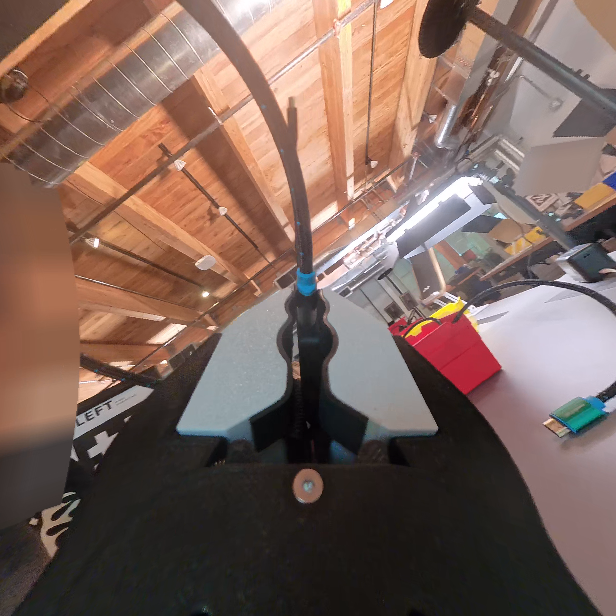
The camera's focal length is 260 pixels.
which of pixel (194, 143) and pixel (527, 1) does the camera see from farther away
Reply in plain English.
Of pixel (194, 143) and pixel (527, 1), the more remote from the camera is pixel (527, 1).

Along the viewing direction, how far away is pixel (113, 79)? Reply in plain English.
The distance between the lens and pixel (113, 79) is 1.34 metres.

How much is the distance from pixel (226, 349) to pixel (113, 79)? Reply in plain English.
Pixel (226, 349) and pixel (113, 79) sit about 1.99 metres from each other.

